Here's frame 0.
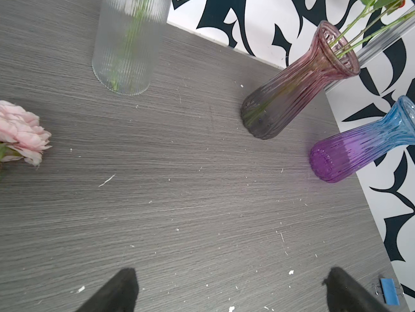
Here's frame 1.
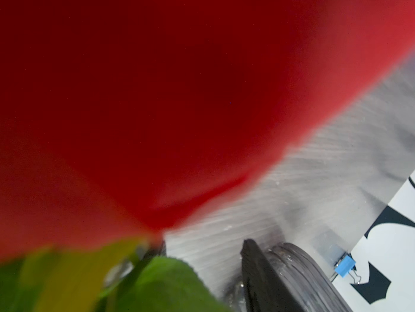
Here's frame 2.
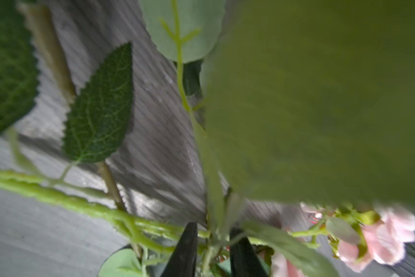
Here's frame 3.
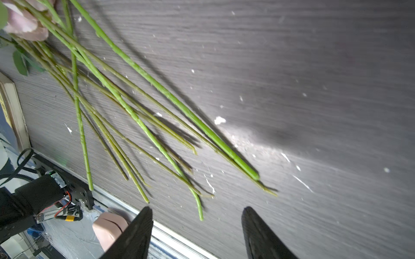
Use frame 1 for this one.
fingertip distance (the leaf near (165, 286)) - 2.4 cm
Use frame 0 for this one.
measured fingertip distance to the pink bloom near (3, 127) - 25.3 cm
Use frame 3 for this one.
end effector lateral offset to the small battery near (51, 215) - left by 31.2 cm
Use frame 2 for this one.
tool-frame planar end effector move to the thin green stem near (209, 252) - left by 0.1 cm, down by 2.0 cm
